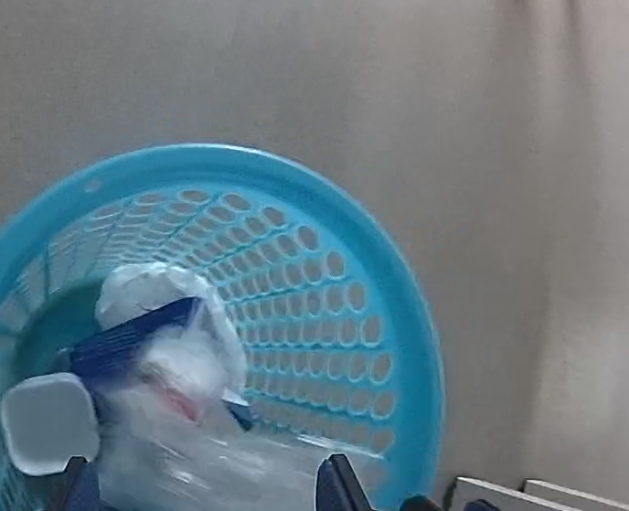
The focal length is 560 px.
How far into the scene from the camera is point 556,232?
794mm

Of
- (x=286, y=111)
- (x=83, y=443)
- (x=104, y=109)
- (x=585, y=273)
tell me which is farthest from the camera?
(x=585, y=273)

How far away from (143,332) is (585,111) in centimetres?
84.6

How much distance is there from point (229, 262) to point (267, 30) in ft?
1.013

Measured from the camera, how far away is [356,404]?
0.344 metres

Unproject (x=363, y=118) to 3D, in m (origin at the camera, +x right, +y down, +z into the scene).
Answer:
(0.058, -0.153, 0.618)

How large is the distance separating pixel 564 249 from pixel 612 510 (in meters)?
0.383

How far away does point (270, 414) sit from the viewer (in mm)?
418

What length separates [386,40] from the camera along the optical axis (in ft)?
2.140

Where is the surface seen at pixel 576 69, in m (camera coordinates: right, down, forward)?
(0.477, -0.339, 0.894)

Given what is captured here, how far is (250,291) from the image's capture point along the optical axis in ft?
1.304

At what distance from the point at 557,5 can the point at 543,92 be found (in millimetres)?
235

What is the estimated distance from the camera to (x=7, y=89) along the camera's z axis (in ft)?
1.384

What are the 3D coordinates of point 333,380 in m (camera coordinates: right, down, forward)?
(0.013, 0.081, 0.364)

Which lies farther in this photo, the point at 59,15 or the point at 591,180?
the point at 591,180

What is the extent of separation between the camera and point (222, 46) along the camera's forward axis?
1.759 feet

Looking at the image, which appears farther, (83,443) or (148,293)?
(148,293)

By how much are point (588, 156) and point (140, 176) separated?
0.852m

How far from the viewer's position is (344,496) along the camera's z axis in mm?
108

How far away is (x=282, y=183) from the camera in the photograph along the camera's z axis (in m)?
0.274

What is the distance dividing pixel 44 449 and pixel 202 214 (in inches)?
7.04

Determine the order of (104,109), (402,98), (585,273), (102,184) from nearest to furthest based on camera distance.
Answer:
(102,184), (104,109), (402,98), (585,273)

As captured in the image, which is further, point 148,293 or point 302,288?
point 148,293
